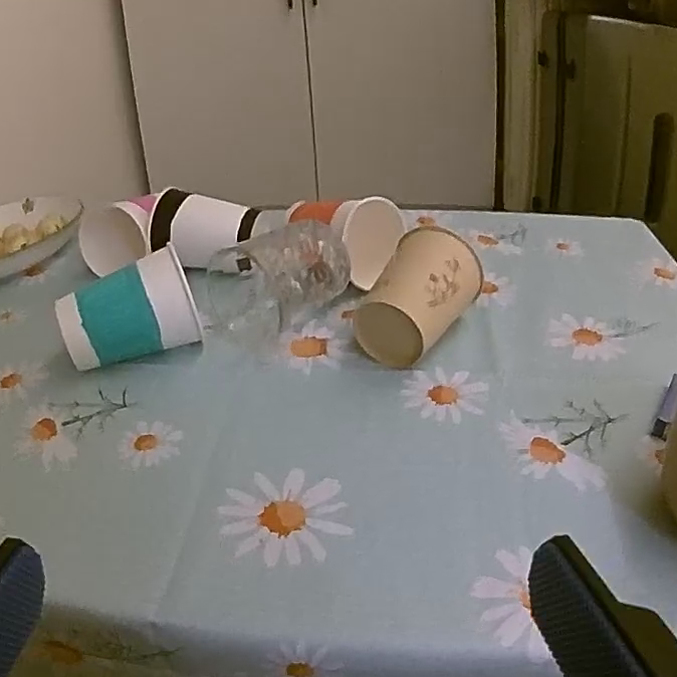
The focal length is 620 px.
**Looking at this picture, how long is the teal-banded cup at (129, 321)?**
92 mm

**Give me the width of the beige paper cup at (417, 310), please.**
58 mm

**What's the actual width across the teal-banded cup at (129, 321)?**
61 mm

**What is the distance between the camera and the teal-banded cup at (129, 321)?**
400 mm

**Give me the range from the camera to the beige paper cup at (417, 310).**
372 mm

